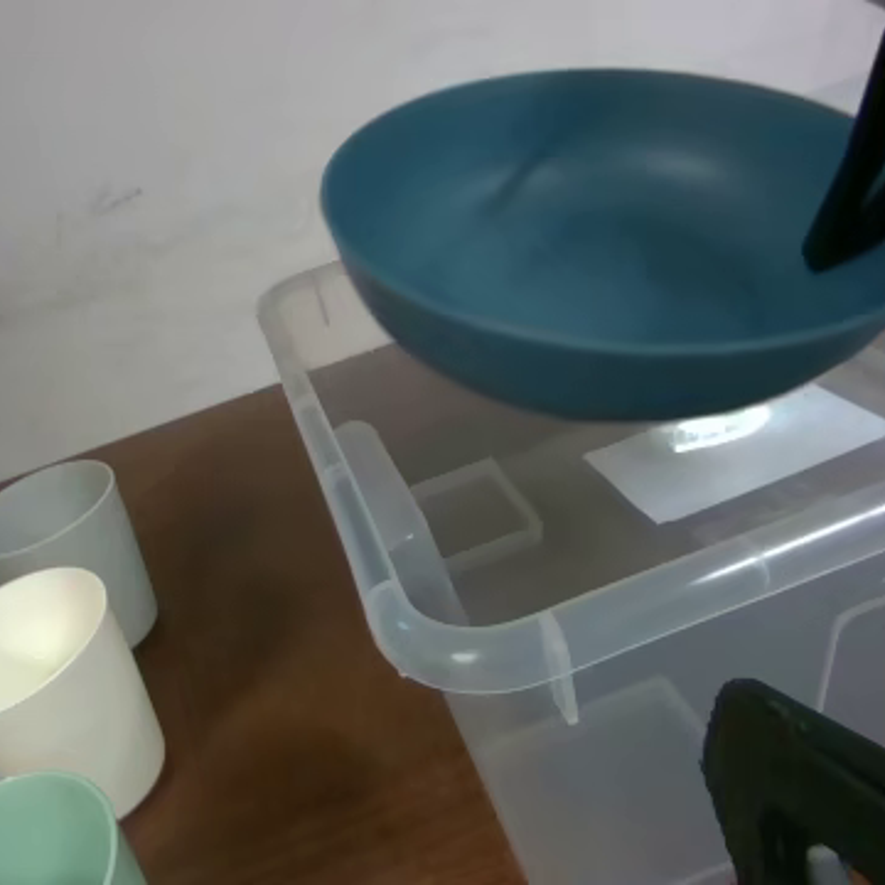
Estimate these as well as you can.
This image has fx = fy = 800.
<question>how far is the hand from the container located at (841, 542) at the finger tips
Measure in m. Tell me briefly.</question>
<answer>Close to 0.108 m.</answer>
